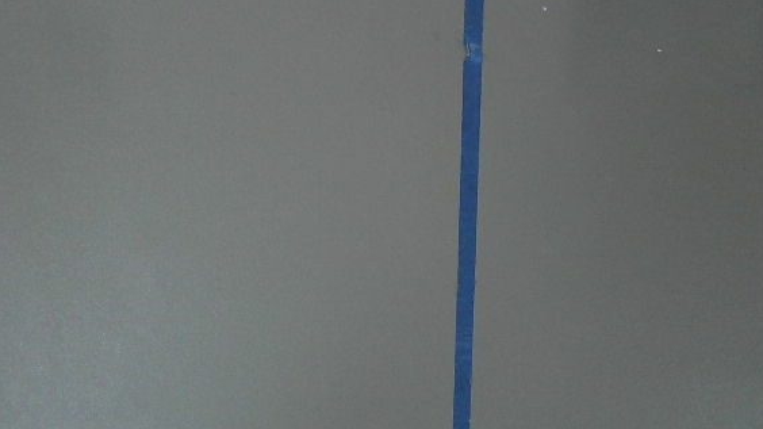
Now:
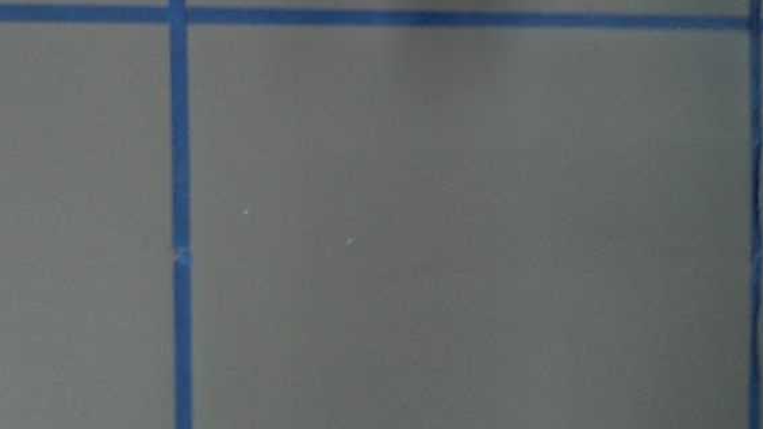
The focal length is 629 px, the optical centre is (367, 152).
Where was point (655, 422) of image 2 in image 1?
out of view
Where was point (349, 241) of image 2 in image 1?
[653, 59]
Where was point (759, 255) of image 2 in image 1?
out of view
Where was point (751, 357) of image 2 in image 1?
out of view
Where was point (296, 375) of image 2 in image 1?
[577, 201]
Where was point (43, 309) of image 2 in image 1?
[328, 100]
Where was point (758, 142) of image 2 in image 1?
out of view
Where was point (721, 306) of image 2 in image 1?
out of view
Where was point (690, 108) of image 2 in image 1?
out of view
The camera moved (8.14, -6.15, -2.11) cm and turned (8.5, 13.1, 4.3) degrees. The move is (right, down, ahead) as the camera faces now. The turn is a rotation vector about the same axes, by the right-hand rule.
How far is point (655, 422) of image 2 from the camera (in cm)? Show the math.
Same point in image 1: out of view, so can't triangulate
Depth by eye ≈ 44.0 cm
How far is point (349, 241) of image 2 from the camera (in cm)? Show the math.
Same point in image 1: (653, 59)
Lens distortion: small
Without the rotation = (653, 59) rotated by (-8.5, -13.1, -4.3) degrees = (487, 142)
Disparity in x = 487 − 349 = 138 px
Pixels from centre = 487 − 367 = 120 px
Depth = (focal length × move right − pixels from centre × move ahead) ÷ disparity = (629 × 8.14 − 120 × (-2.11)) ÷ 138 = (5120.06 − (-253.2)) ÷ 138 = 5373.26 ÷ 138 = 38.9 cm
